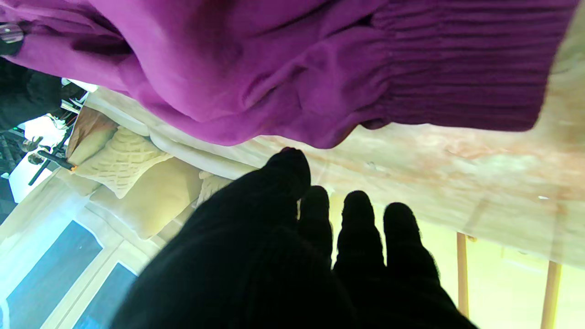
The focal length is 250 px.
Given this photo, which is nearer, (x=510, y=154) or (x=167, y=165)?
(x=510, y=154)

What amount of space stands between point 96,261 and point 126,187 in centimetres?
21.8

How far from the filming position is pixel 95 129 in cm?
76.4

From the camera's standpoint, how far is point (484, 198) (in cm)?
19.8

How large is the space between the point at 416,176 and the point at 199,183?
573 mm

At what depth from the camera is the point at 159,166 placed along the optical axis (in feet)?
2.42

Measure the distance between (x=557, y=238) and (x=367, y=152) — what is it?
173mm

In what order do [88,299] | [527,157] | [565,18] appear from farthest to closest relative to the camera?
[88,299] > [527,157] > [565,18]

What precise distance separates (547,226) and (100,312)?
2.252ft

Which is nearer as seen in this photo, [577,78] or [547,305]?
[577,78]

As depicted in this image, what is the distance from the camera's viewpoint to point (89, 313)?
485 mm

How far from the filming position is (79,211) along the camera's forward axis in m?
0.67

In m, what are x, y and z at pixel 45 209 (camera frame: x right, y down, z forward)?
(-0.712, 0.140, 0.703)

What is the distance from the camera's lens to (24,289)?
579mm

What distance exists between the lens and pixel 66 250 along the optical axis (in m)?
0.60

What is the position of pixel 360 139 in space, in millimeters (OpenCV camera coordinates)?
(52, -17, 198)

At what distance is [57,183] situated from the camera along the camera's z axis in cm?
75.3

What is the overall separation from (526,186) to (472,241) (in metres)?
0.24

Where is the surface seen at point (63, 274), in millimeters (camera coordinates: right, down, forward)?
(-530, 261, 563)

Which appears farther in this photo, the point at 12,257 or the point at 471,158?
the point at 12,257

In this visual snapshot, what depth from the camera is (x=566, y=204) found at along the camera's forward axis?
6.05 inches

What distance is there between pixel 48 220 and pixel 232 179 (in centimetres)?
54.2

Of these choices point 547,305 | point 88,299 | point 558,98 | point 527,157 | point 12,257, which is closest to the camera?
point 558,98
